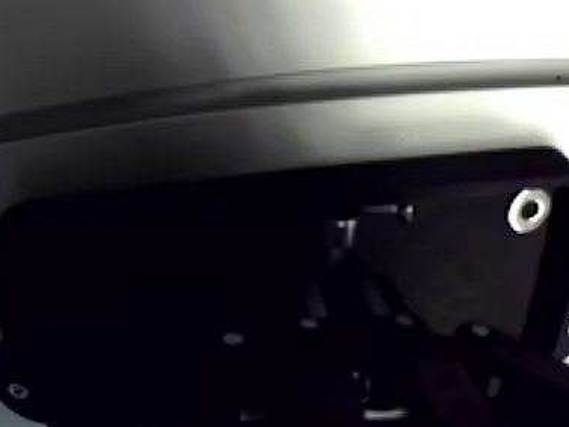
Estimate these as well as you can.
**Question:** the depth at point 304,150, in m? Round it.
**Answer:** ~0.17 m.

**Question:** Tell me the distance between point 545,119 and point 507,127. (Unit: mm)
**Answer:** ~14 mm.

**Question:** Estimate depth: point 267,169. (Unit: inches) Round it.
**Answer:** ~7 in.

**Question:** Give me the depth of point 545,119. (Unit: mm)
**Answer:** ~174 mm.

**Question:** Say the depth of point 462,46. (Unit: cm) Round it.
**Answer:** ~16 cm.

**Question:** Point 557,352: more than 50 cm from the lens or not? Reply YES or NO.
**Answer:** NO.

